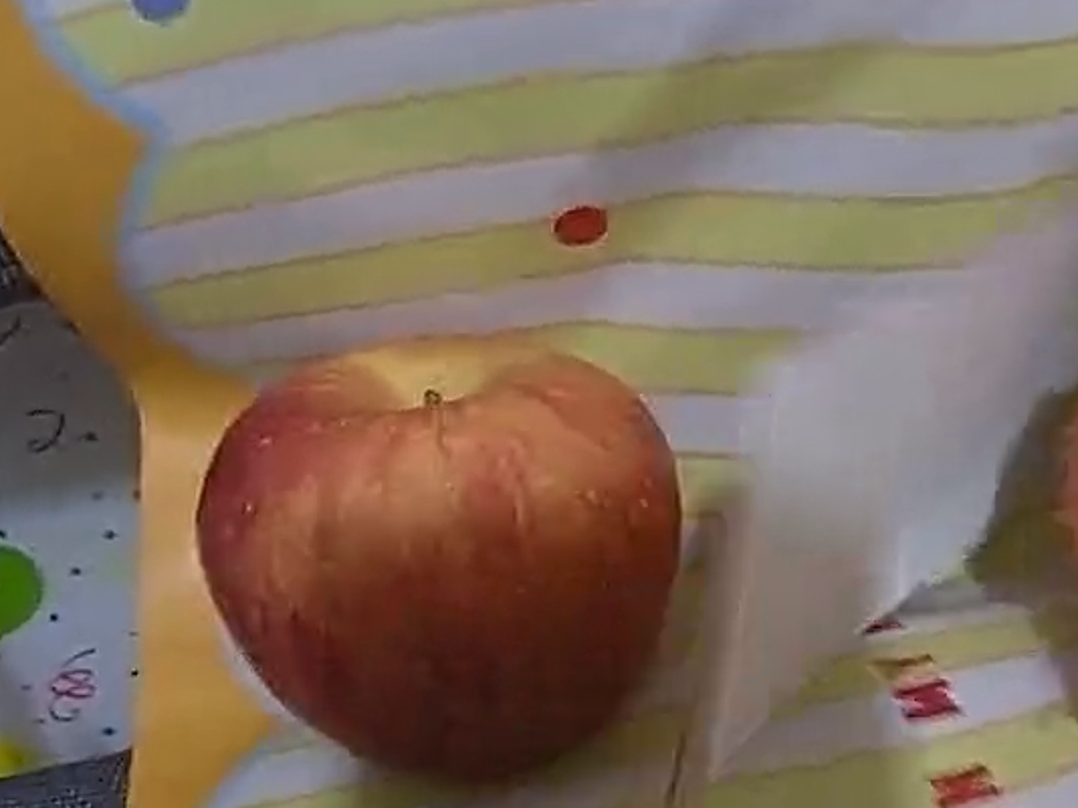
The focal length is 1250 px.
the red apple grasp width:
8 cm
estimated depth of the red apple:
18 cm
